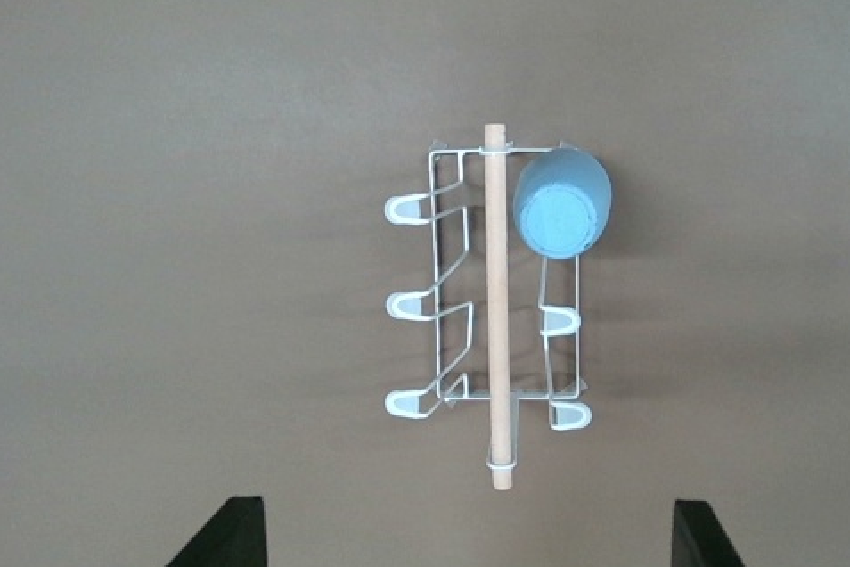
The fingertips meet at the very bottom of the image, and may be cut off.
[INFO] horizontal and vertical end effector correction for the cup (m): right 0.044; up 0.088
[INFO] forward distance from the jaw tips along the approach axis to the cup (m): 0.309
